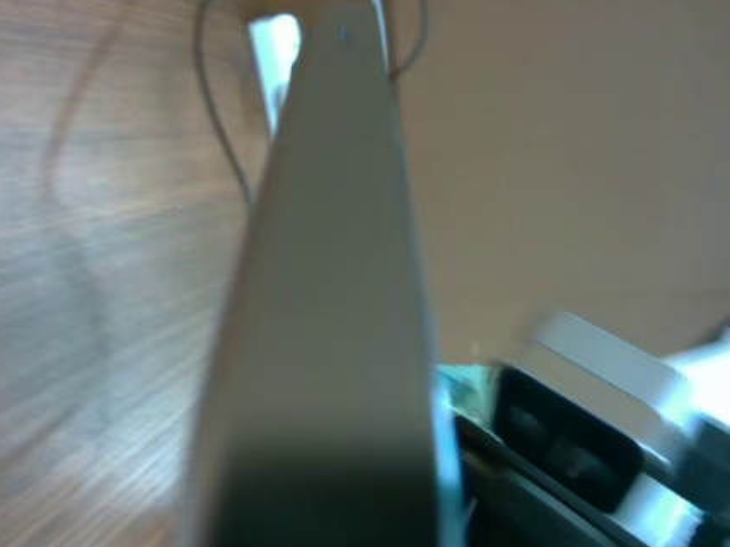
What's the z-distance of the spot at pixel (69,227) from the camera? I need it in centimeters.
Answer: I'd estimate 31.9 cm.
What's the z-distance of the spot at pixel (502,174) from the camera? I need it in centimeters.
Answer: I'd estimate 87.3 cm.
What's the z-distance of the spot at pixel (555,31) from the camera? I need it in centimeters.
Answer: I'd estimate 79.0 cm.
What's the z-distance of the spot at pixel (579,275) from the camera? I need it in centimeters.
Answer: I'd estimate 88.7 cm.
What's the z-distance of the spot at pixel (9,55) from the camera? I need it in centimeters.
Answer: I'd estimate 28.2 cm.
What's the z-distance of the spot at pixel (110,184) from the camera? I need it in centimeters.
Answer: I'd estimate 34.6 cm.
